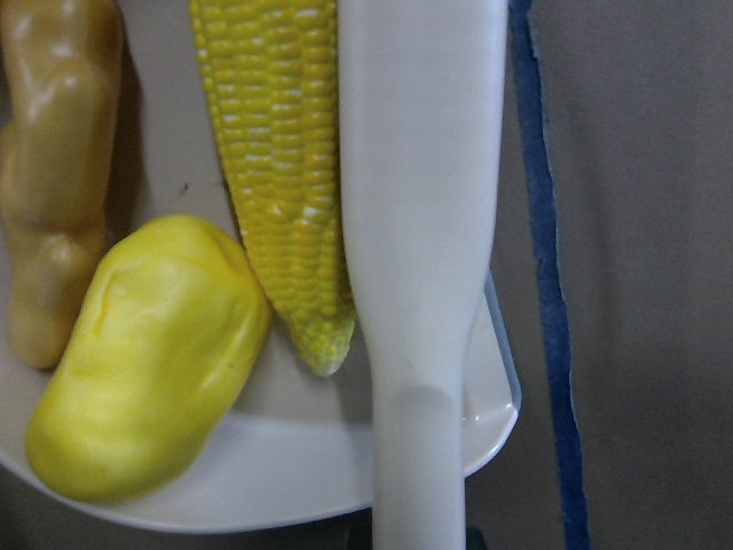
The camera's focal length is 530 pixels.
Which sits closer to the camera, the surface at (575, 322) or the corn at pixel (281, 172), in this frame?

Should be the corn at pixel (281, 172).

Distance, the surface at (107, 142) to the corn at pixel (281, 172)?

About 6.6 cm apart.

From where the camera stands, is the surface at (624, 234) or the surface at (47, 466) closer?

It's the surface at (47, 466).

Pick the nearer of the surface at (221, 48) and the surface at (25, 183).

Looks like the surface at (221, 48).

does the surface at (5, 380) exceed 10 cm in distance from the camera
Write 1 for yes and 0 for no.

1

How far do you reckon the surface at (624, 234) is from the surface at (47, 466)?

About 20.0 cm.

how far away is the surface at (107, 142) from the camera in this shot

Roughly 16.7 cm.

